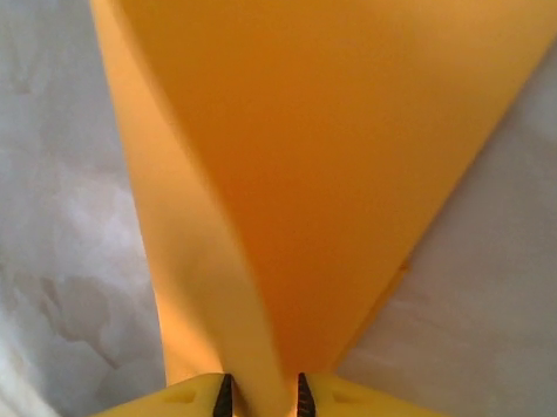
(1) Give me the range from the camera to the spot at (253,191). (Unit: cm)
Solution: Approximately 10.1 centimeters
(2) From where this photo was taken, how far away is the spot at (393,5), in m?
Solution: Approximately 0.079 meters
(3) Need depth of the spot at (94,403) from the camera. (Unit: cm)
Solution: Approximately 15.6 centimeters
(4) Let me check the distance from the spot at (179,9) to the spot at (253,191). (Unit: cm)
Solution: Approximately 4.4 centimeters
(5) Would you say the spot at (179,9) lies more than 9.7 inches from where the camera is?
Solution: Nope
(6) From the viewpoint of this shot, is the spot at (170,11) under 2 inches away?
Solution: Nope
